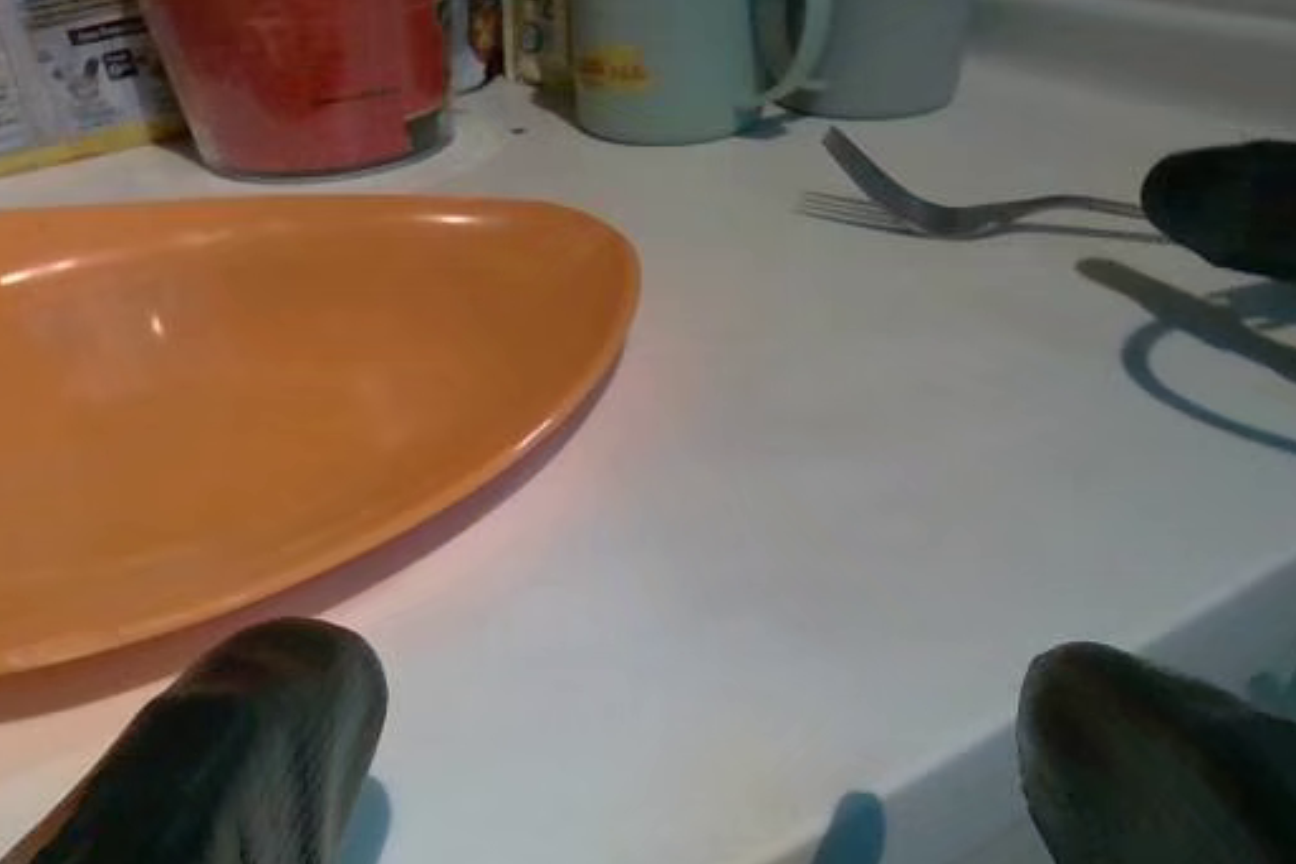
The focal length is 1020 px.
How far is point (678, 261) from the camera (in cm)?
31.7
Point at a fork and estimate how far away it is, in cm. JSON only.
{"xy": [933, 218], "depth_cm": 32.9}
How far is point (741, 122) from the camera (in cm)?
41.5
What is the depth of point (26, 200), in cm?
40.1
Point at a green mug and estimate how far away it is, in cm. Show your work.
Pixel: (673, 59)
Endpoints: (574, 64), (817, 64)
Size in pixels = 817 − 574 = 243 px
Physical size ≈ 9.8 cm
Distance = focal length × physical size ÷ size in pixels = 1020 × 9.8 ÷ 243 = 41.1 cm
